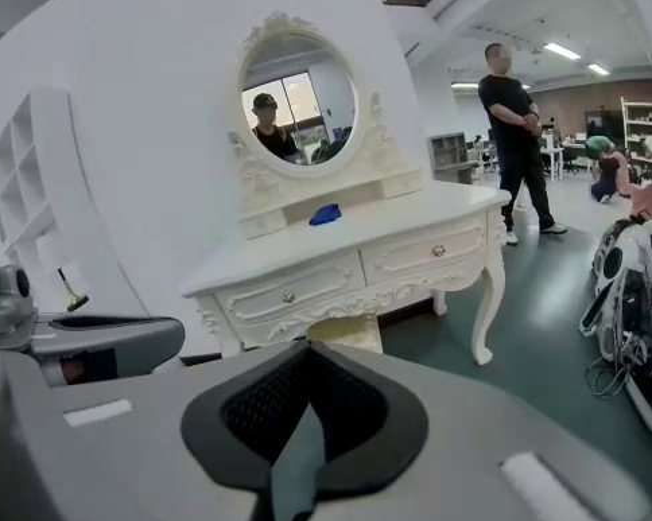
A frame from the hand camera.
### what is distance of the point at x=357, y=116 to the camera
Reply in plain English.
Depth: 65.9 centimeters.

### Tell me if the point at x=464, y=341 is nearer to the camera than 70 centimeters.
nope

### How much farther than the point at x=267, y=303 is the point at x=200, y=177 from the camera? Reply in plain English.
By about 18.5 centimeters.

### The point at x=466, y=268 closer than 20 centimeters to the lens?
nope

